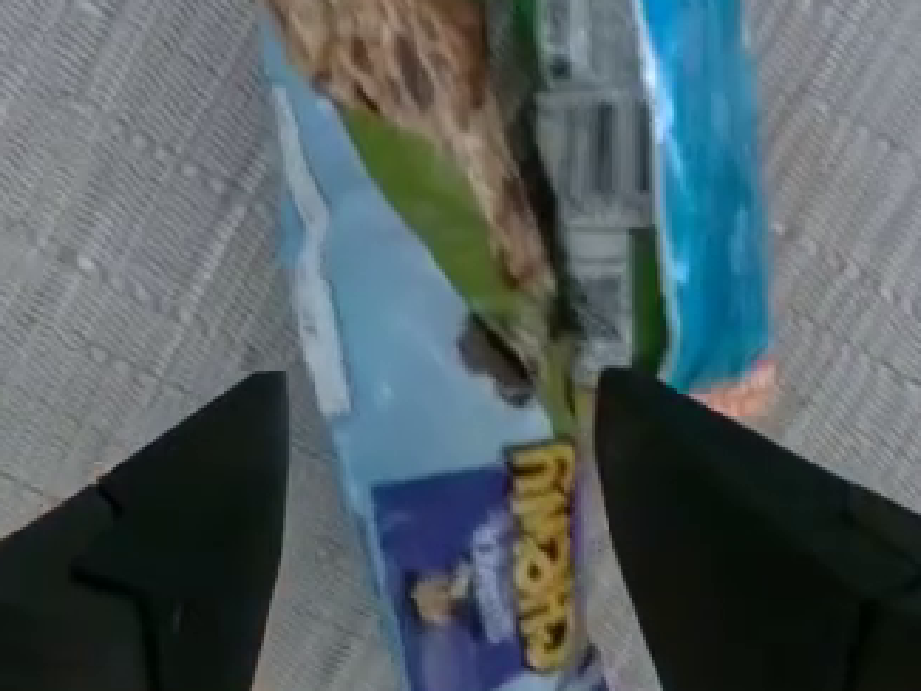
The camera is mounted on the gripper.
[request] What's the end-effector-frame vertical offset between the gripper's line and the blue bar @ 403,307, in inches?
[reply] Up by 0.2 in.
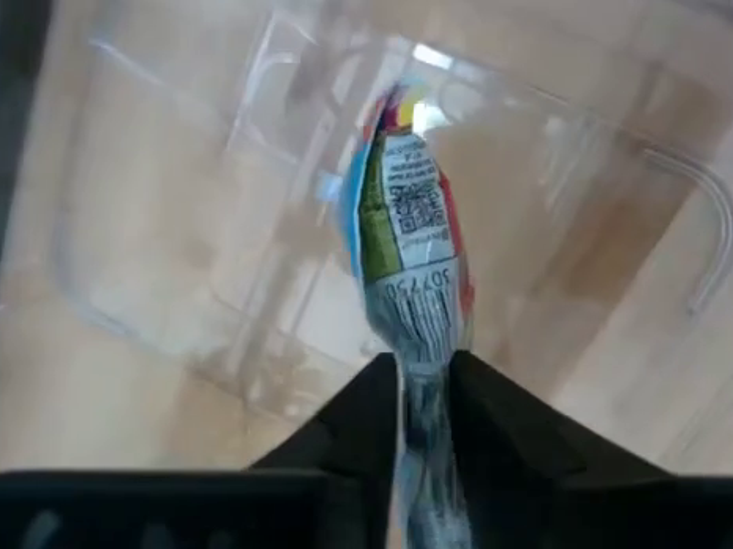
[request] What's the end-effector-frame vertical offset between the gripper's line and the tan granola bar @ 408,221?
Options: up by 1.4 in | down by 1.4 in
[reply] up by 1.4 in
